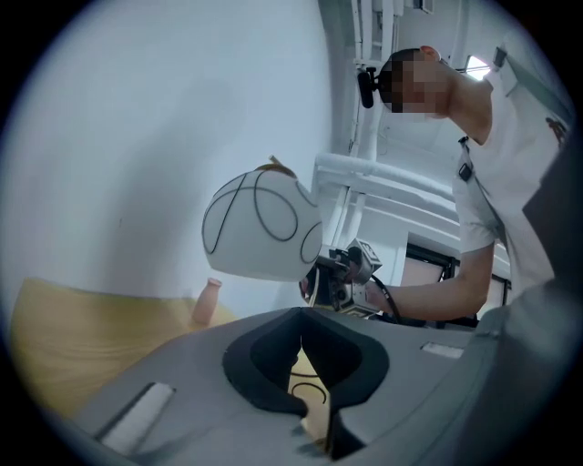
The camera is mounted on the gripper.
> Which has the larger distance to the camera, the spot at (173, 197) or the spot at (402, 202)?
the spot at (402, 202)
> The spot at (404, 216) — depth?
132.0 centimeters
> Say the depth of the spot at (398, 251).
121.4 centimeters
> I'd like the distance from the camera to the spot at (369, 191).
124.6 centimeters
